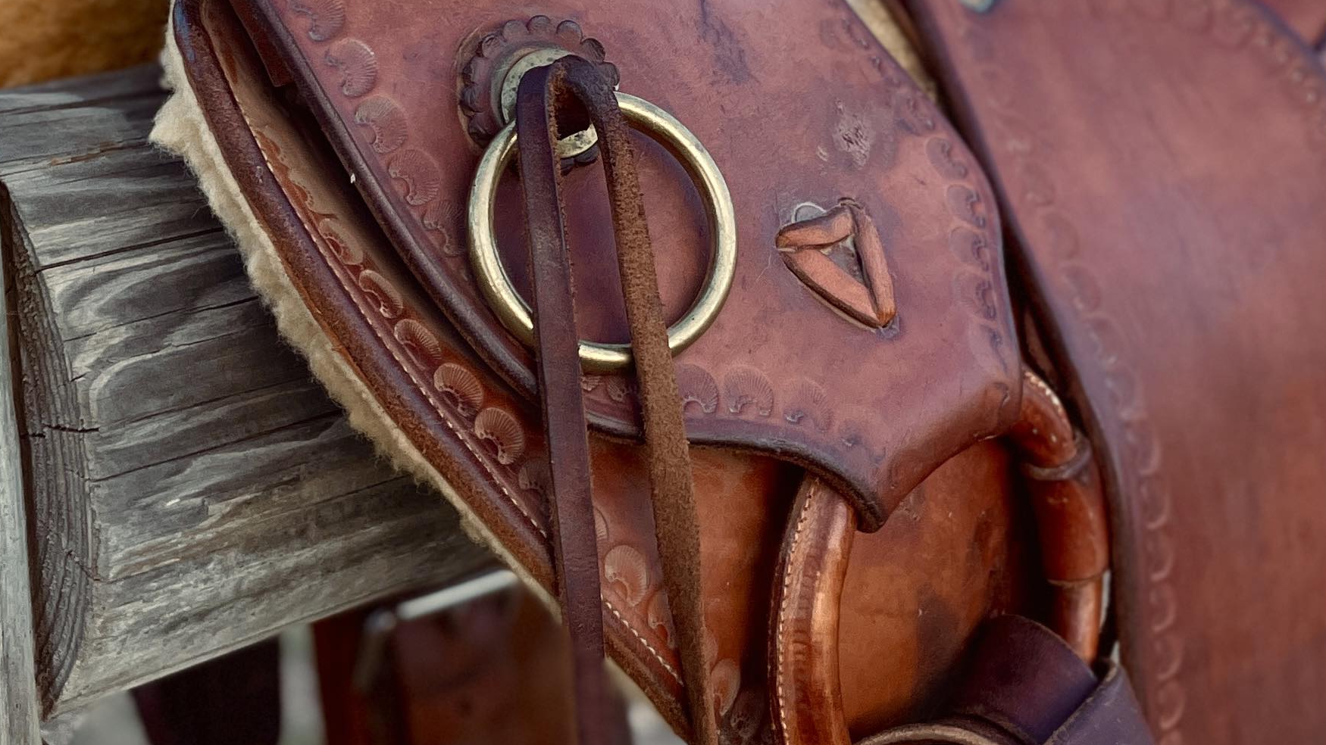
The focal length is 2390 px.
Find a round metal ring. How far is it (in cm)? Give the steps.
Position in the image: (604, 345)
Opposite edges: (473, 254), (732, 220)
Apparent span = sqrt((732 - 473)^2 + (254 - 220)^2) = 261 px
True span: about 6.6 cm
Depth = focal length * true span / apparent span = 2390 * 6.6 / 261 = 60.4 cm
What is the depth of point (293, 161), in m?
0.615
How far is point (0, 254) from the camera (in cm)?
63.6
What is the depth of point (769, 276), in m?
0.630
